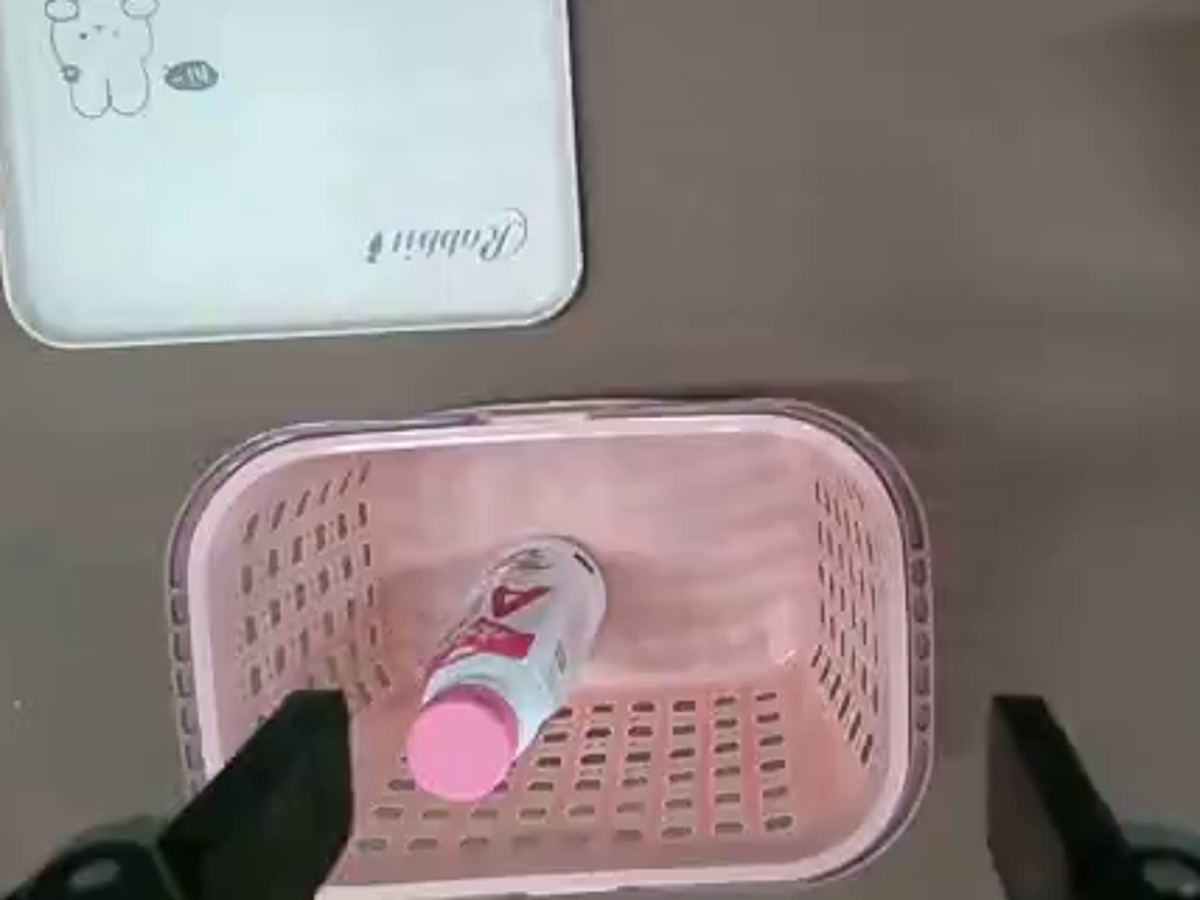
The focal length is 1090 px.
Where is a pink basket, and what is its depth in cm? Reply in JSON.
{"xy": [744, 733], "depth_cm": 54.8}
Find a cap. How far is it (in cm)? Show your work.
Pixel: (464, 733)
Opposite edges: (462, 685), (462, 800)
Size in the image = 800 - 685 = 115 px
Actual size ≈ 4.1 cm
Distance from the camera = focal length * actual size / size in the image = 1090 * 4.1 / 115 = 38.9 cm
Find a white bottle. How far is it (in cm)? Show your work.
Pixel: (514, 651)
Opposite edges: (451, 634), (559, 705)
Size in the image = sqrt((559 - 451)^2 + (705 - 634)^2) = 129 px
Actual size ≈ 5.4 cm
Distance from the camera = focal length * actual size / size in the image = 1090 * 5.4 / 129 = 45.6 cm
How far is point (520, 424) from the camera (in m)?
0.43
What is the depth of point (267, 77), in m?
0.57
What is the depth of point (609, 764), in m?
0.53
